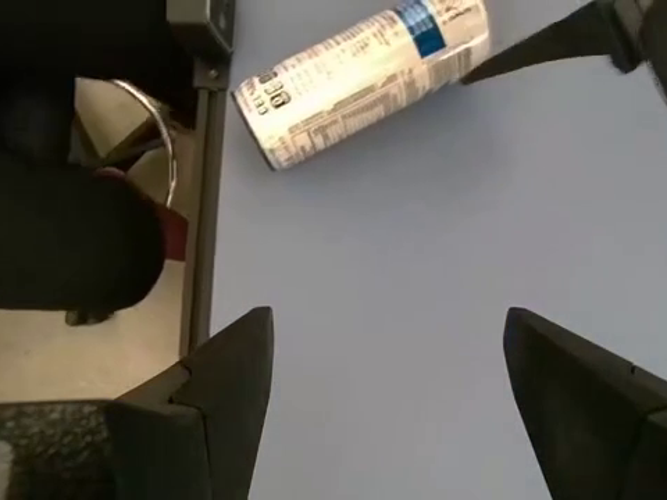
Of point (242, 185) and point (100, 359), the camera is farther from point (100, 359).
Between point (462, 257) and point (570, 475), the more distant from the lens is point (462, 257).
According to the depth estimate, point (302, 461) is 279 mm from the camera.
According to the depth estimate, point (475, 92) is 300 mm from the camera.
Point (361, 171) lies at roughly 299 mm from the camera.
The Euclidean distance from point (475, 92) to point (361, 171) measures 95 mm.
